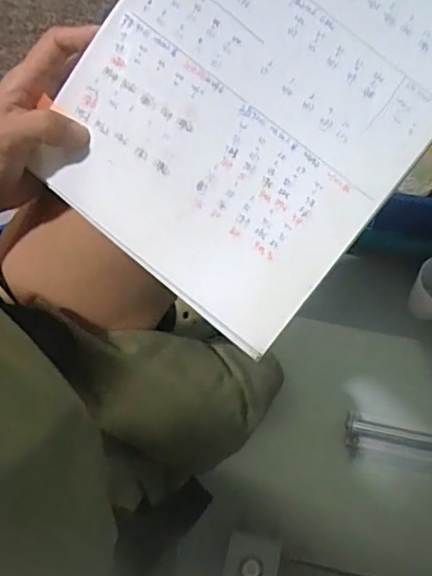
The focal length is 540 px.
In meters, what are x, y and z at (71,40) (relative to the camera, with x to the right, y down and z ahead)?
(-0.091, -0.157, 0.340)

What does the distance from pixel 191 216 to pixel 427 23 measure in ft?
0.608

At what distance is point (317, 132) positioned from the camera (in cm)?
32.4

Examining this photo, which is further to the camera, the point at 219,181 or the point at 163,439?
the point at 163,439

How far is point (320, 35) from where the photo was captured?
31.5cm

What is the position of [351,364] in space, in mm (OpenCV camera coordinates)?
(185, 103, 734)

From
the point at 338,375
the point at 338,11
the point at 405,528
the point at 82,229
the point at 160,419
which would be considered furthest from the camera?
the point at 338,375

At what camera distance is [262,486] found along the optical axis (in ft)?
2.315

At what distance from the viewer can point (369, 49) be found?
311 millimetres

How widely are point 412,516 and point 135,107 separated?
585 millimetres

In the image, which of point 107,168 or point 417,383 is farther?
point 417,383

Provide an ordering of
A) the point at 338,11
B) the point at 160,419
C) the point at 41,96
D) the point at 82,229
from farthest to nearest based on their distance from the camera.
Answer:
the point at 160,419, the point at 82,229, the point at 41,96, the point at 338,11

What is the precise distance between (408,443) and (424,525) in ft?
0.301

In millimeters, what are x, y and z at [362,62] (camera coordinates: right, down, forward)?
(89, -137, 313)

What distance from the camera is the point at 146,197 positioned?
1.141 feet

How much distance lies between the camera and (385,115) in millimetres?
316

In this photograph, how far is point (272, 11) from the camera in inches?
12.36

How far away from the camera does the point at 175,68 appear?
330mm

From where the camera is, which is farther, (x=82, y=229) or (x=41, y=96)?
(x=82, y=229)

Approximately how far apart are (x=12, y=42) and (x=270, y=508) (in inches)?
56.89

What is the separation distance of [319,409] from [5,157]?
0.526 m

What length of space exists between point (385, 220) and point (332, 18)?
16.98 inches

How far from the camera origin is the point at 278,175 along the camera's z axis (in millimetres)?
332
